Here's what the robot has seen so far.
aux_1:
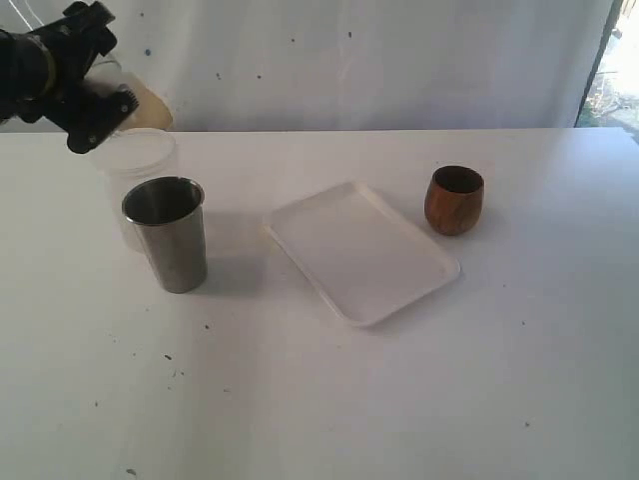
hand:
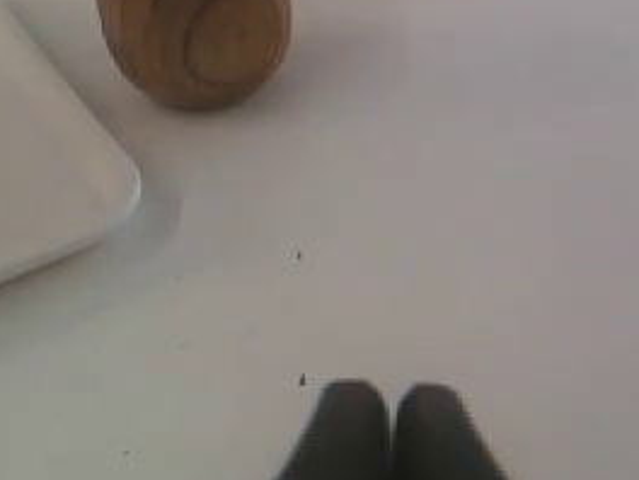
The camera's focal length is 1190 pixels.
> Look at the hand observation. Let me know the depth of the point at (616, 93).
47.8 cm
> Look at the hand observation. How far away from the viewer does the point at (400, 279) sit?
39.8 cm
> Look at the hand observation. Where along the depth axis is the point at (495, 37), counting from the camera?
52.4 cm
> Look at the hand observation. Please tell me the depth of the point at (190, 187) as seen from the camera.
45.3 cm
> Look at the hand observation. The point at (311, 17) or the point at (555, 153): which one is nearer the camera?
the point at (555, 153)
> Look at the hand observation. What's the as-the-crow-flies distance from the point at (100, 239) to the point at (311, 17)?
17.9 cm
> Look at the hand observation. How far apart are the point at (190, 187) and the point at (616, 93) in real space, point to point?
17.6 cm
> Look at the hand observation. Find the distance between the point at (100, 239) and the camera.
43.0 cm
